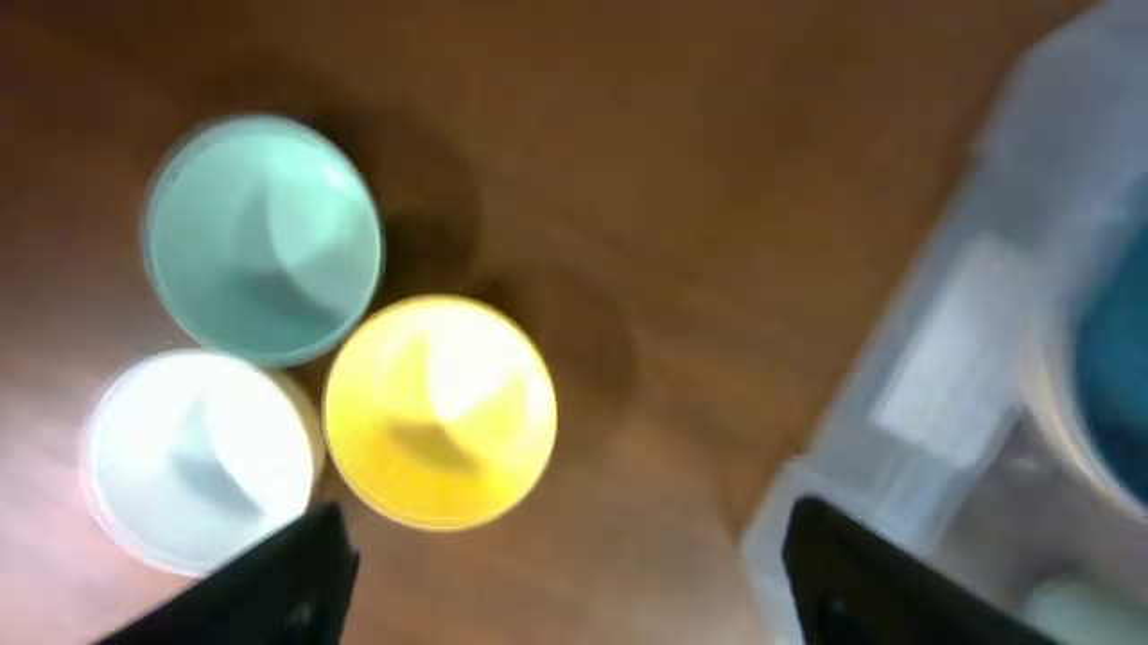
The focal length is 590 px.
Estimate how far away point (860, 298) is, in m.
0.339
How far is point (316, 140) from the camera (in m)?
0.287
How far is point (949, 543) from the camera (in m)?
0.350
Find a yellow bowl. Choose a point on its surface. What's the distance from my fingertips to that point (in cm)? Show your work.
Where the fingertips would meet: at (570, 530), depth ≈ 9.5 cm
Yellow bowl: at (440, 411), depth ≈ 34.5 cm
Forward = object depth - fingertip depth = 34.5 - 9.5 = 25.0 cm
Right of the fingertips ≈ -7.9 cm
Down from the fingertips ≈ 1.8 cm
Total distance = sqrt(forward^2 + right^2 + down^2) = sqrt(25.0^2 + (-7.9)^2 + 1.8^2) = 26.3 cm
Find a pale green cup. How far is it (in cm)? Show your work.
Pixel: (264, 249)
Opposite edges: (210, 345), (316, 133)
Apparent size = sqrt((316 - 210)^2 + (345 - 133)^2) = 237 px
Physical size ≈ 12.4 cm
Distance = focal length * physical size / apparent size = 590 * 12.4 / 237 = 30.9 cm
